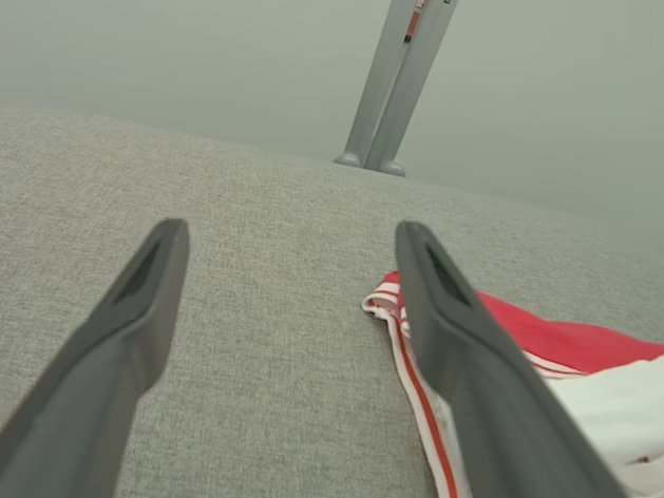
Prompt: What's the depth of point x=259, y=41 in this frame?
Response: About 64.1 cm

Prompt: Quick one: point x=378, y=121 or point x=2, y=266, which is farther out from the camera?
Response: Point x=378, y=121

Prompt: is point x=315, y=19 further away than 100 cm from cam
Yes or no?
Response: No

